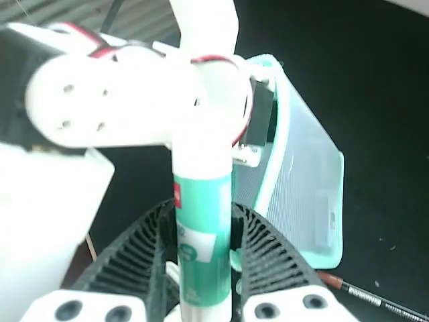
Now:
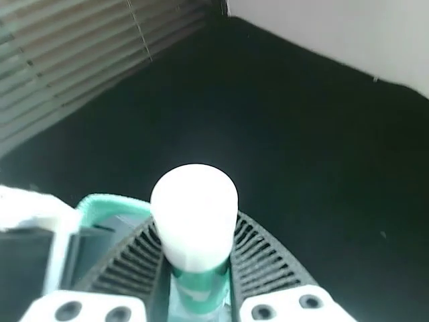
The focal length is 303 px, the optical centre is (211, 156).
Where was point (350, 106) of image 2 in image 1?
[411, 49]
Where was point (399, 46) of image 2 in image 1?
out of view
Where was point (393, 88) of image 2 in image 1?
out of view
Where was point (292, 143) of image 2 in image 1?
[348, 81]
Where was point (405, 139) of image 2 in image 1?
out of view
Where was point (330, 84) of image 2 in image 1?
[392, 28]
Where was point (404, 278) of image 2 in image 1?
out of view
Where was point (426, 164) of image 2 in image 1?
out of view
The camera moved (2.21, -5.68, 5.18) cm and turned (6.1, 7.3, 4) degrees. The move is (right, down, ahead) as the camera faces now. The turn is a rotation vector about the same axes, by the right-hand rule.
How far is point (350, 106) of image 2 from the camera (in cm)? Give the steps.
Same point in image 1: (411, 49)
Lens distortion: small
With the camera's turn undone = (411, 49) rotated by (-6.1, -7.3, -4) degrees = (349, 79)
Disparity in y = 79 − 106 = -27 px
Pixels from centre = 79 − 156 = -77 px
Depth = (focal length × move down − pixels from centre × move ahead) ÷ disparity = (303 × (-5.68) − (-77) × 5.18) ÷ (-27) = (-1721.04 − (-398.86)) ÷ (-27) = -1322.18 ÷ (-27) = 49.0 cm
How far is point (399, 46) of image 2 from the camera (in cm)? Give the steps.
Same point in image 1: out of view, so can't triangulate
Depth by eye ≈ 45.9 cm
